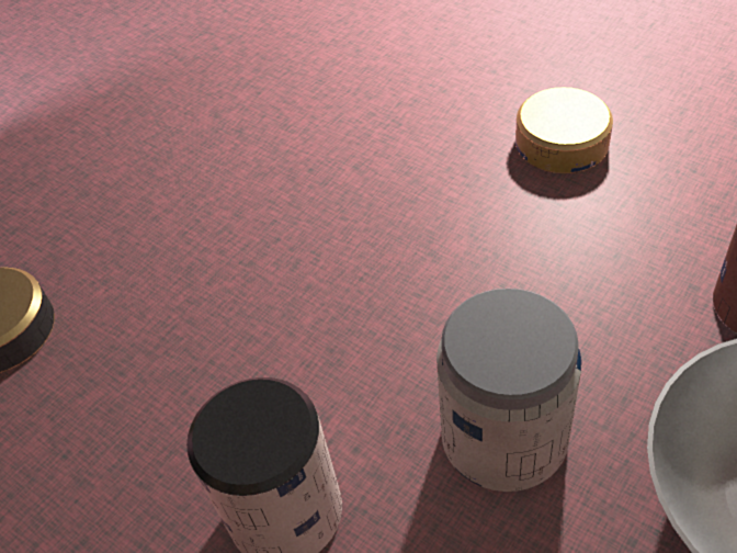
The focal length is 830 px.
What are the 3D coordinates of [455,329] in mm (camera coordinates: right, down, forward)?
(52, 31, 486)

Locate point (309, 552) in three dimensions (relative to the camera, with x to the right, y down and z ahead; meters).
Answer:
(-0.036, 0.171, 0.514)

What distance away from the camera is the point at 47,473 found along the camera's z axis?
1.917 feet

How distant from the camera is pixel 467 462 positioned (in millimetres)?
522

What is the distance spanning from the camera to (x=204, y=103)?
2.755ft

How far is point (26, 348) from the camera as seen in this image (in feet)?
2.100

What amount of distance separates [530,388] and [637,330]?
19.2 cm

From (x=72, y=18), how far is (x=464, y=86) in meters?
0.470

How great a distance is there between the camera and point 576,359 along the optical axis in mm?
466

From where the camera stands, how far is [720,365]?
0.538 metres

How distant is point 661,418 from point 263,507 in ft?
0.828

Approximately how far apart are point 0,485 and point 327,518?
239mm

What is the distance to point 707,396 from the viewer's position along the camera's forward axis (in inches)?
21.21

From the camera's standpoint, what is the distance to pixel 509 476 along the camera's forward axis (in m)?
0.516

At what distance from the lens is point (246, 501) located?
0.447 m

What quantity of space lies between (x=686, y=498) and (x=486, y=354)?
0.536 feet

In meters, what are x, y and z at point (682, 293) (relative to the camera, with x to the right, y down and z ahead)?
(0.243, 0.013, 0.627)
